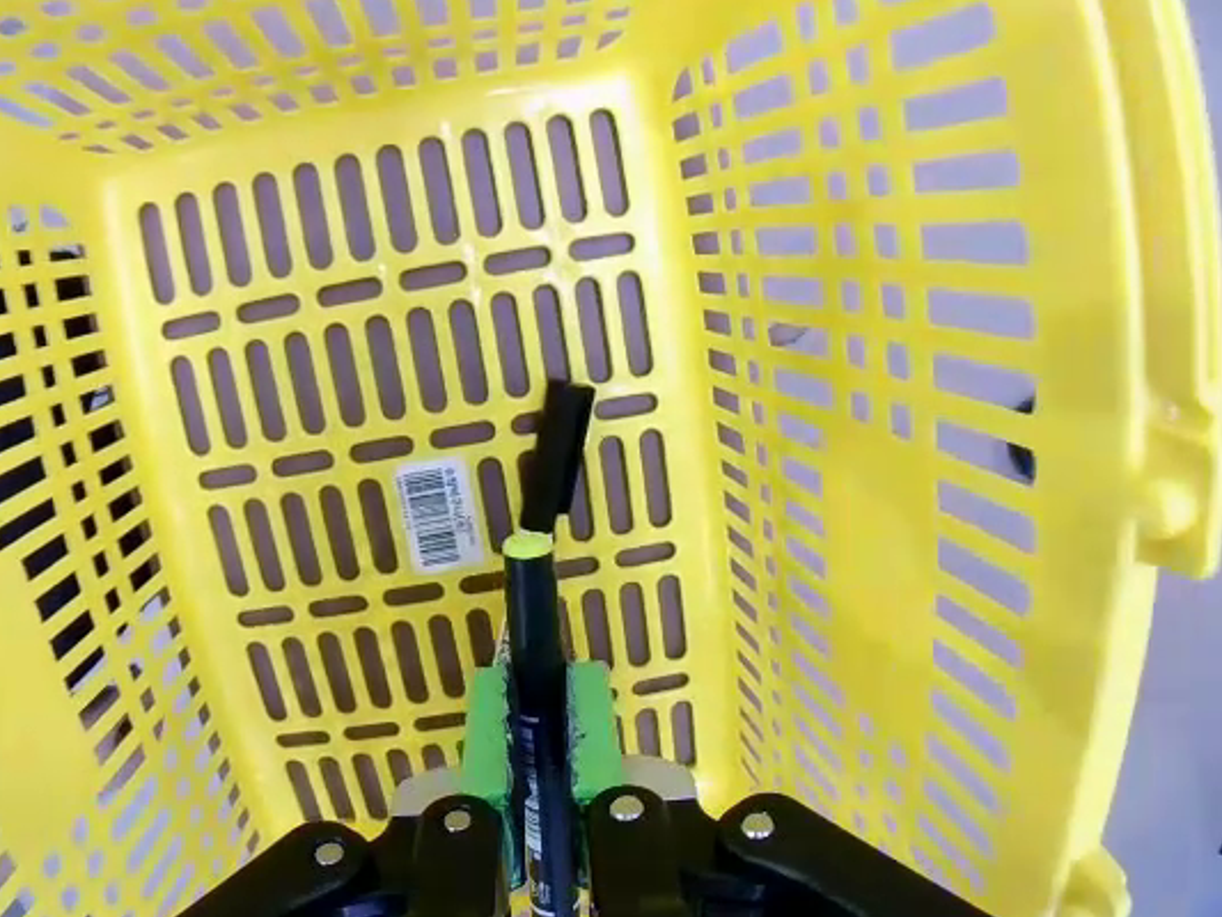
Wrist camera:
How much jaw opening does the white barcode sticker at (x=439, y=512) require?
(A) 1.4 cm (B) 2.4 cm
B
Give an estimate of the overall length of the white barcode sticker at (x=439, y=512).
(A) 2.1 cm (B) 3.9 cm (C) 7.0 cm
B
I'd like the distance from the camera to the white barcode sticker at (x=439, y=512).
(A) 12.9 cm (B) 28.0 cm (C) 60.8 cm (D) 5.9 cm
B
